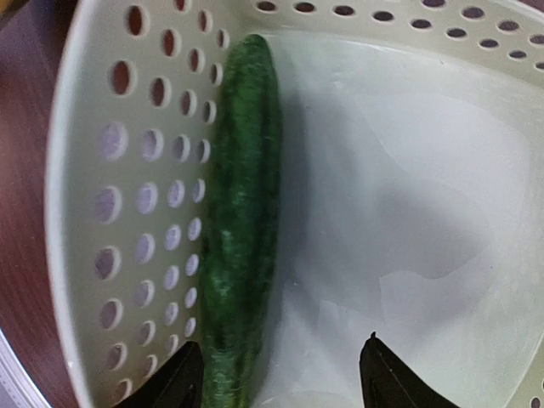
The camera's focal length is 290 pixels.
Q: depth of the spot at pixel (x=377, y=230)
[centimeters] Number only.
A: 11.4
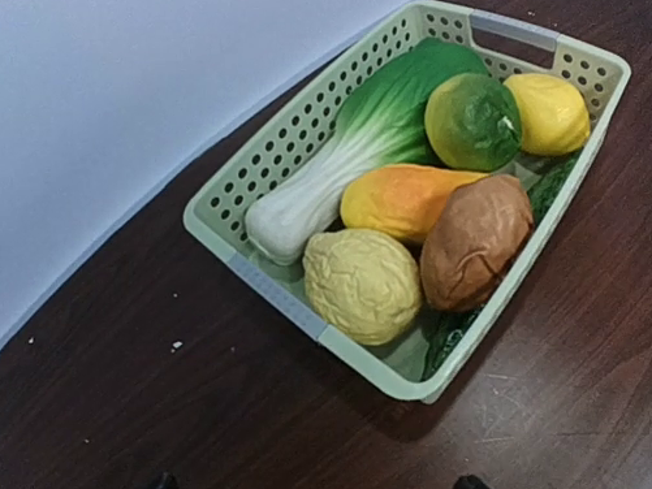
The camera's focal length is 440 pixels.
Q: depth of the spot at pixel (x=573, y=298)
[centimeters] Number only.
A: 26.9
